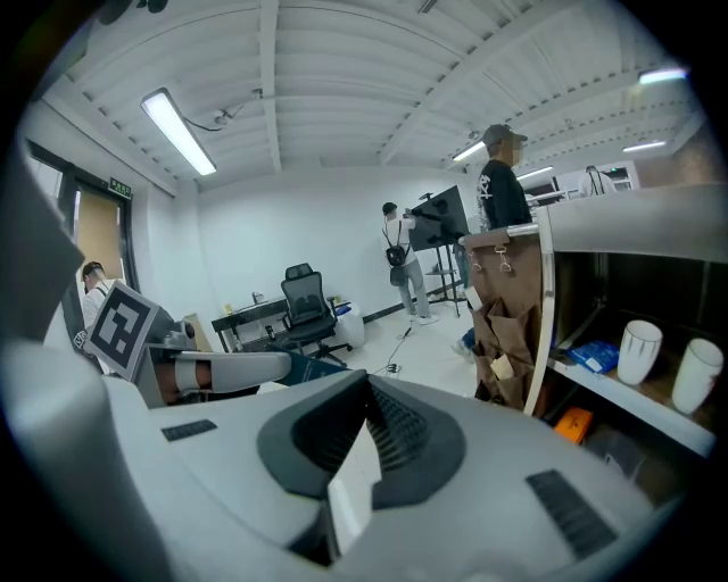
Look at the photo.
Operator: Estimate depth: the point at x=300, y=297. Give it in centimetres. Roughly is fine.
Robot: About 198 cm
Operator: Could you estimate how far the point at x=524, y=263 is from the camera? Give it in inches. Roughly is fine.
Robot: About 11 in
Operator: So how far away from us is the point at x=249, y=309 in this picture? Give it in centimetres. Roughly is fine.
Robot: About 188 cm
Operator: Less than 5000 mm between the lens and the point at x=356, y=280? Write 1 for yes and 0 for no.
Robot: 1
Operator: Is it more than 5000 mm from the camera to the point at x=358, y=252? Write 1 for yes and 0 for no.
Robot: 0
